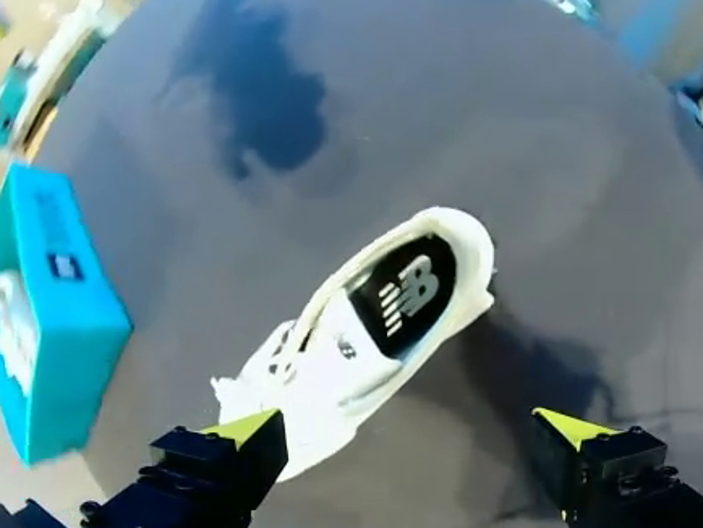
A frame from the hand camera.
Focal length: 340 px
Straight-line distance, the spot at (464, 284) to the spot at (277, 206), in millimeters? Best guess: 208mm.
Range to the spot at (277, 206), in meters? Close to 0.325m.
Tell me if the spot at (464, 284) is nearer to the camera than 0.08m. no
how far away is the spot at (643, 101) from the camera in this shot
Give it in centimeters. Estimated at 24.2cm.
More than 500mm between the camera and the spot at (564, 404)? no
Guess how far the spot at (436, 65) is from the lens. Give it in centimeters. Around 30.4cm.
